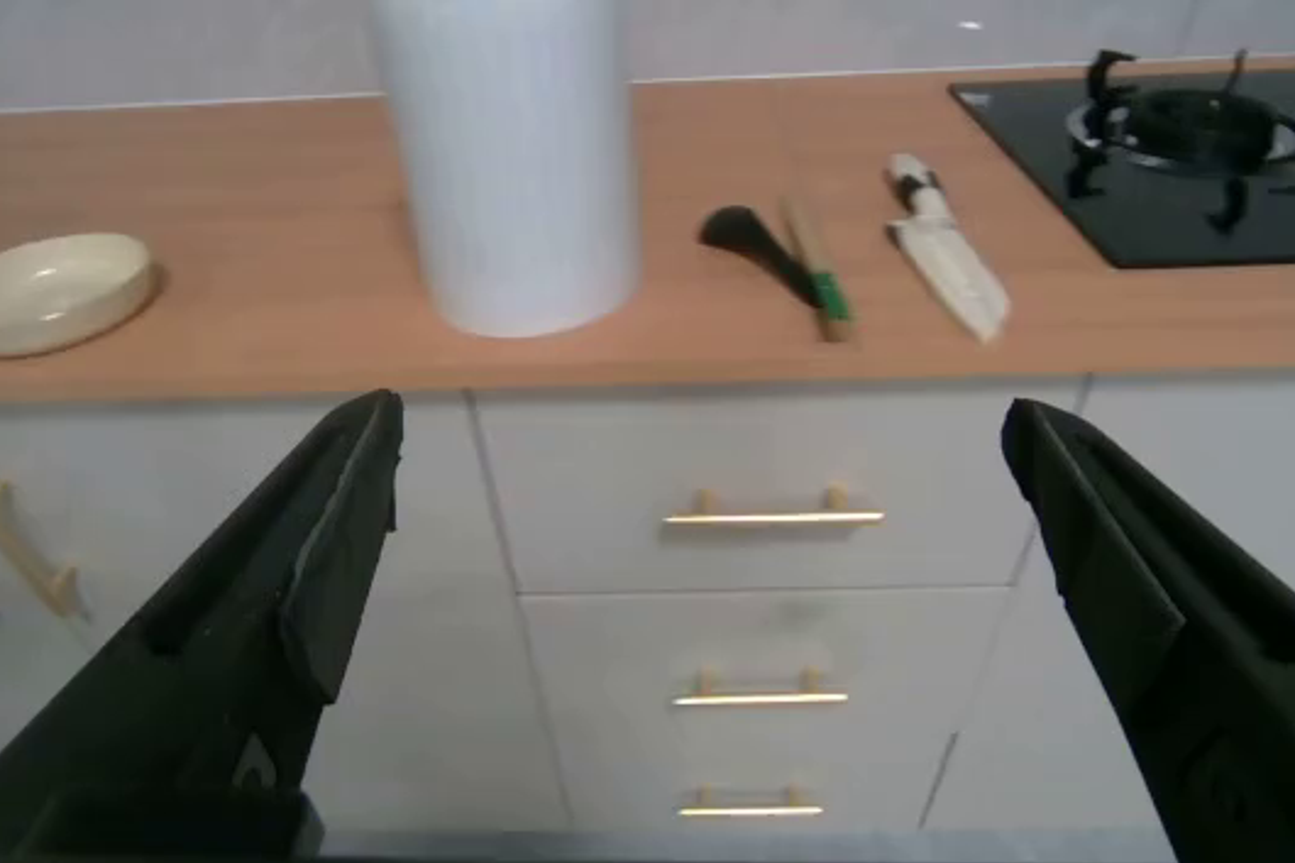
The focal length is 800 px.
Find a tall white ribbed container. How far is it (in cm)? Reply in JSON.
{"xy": [502, 69], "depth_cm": 38.2}
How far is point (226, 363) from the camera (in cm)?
46.6
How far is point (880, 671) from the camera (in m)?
0.690
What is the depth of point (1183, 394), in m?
0.486
